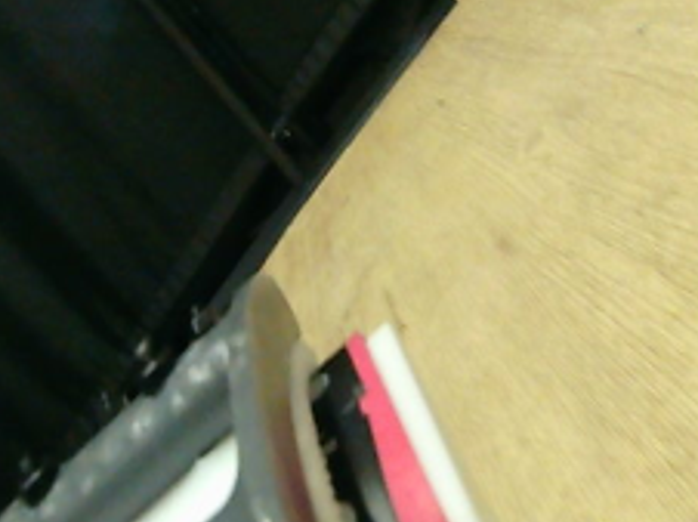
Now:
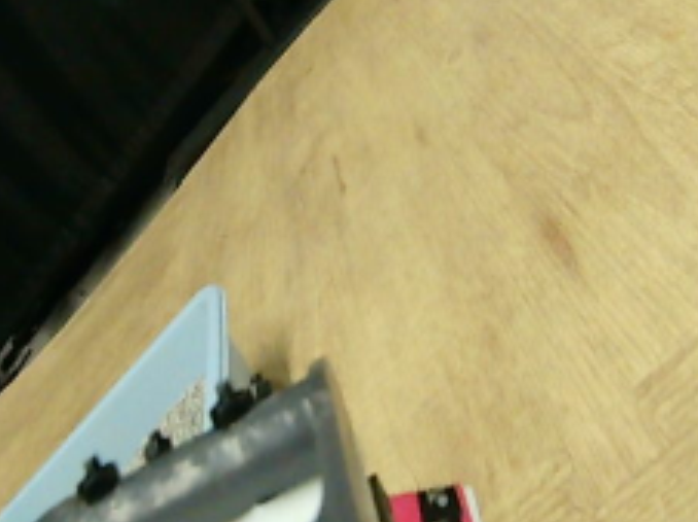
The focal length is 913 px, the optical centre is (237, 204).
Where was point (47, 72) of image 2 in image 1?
[47, 232]
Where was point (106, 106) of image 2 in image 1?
[118, 267]
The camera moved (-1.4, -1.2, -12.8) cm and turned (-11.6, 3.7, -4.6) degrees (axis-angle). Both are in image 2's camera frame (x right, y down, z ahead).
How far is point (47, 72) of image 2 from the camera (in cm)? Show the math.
Same point in image 1: (47, 232)
Lens distortion: small
Without the rotation = (47, 232) rotated by (11.6, -3.7, 4.6) degrees = (-13, 26)
Disparity in x = -13 - 47 = -60 px
Pixels from centre = -13 - 237 = -250 px
Depth = (focal length * move right - pixels from centre * move ahead) / disparity = (913 * (-1.4) - (-250) * (-12.8)) / (-60) = (-1278.2 - 3200) / (-60) = -4478.2 / (-60) = 74.6 cm
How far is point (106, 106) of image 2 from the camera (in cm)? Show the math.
Same point in image 1: (118, 267)
Lens distortion: small
Without the rotation = (118, 267) rotated by (11.6, -3.7, 4.6) degrees = (59, 69)
Disparity in x = 59 - 106 = -47 px
Pixels from centre = 59 - 237 = -178 px
Depth = (focal length * move right - pixels from centre * move ahead) / disparity = (913 * (-1.4) - (-178) * (-12.8)) / (-47) = (-1278.2 - 2278.4) / (-47) = -3556.6 / (-47) = 75.7 cm
